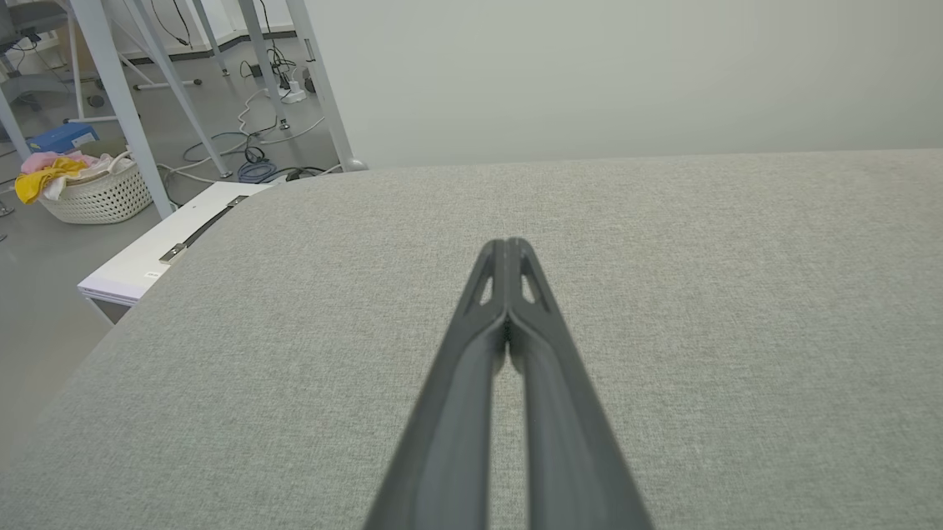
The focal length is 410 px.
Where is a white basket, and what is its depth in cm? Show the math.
Pixel: (102, 197)
Edges: (85, 178), (106, 222)
Apparent span = √((106 − 85)² + (222 − 178)²) = 49 px
Actual span ≈ 13.5 cm
Depth = focal length × actual span ÷ apparent span = 410 × 13.5 ÷ 49 = 113.0 cm
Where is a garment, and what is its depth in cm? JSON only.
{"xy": [66, 166], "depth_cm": 113.0}
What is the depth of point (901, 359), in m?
0.229
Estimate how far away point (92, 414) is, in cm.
26.1
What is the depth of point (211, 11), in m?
2.400
